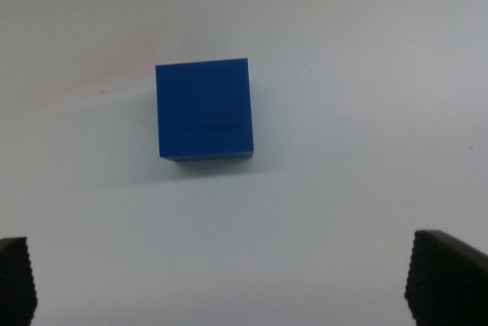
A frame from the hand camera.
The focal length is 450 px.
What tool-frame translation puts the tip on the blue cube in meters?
Left by 0.008 m / up by 0.018 m / forward by 0.135 m.
